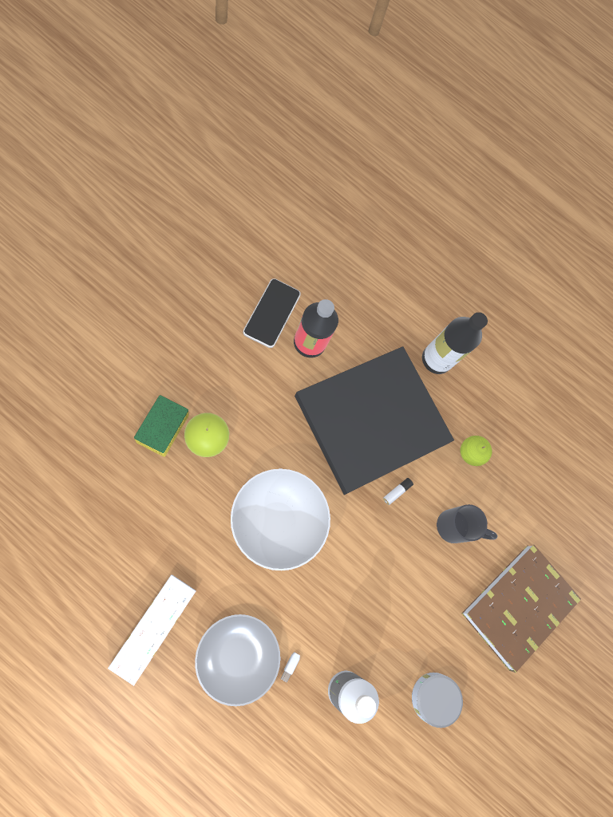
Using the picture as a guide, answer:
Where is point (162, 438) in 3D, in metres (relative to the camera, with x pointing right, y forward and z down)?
(-0.262, 1.059, 0.054)

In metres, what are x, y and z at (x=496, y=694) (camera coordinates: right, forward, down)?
(0.351, 1.075, 0.527)

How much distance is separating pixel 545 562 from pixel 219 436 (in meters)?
0.674

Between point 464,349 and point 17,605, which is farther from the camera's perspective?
point 464,349

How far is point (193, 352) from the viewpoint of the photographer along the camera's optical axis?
3.792ft

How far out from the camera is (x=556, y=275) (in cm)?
135.7

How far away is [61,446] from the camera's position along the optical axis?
3.490 ft

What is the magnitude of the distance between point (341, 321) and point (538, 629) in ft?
2.343

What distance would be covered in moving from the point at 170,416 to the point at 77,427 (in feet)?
0.570

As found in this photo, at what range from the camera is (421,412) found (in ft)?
3.839

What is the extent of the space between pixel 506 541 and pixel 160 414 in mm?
717

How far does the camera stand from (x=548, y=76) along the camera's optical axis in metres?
1.528

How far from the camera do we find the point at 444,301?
1.287 meters

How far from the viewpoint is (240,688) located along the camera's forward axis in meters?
0.995

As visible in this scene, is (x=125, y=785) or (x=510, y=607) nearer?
(x=125, y=785)

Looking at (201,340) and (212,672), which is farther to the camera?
(201,340)

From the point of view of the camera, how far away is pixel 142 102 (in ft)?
4.246
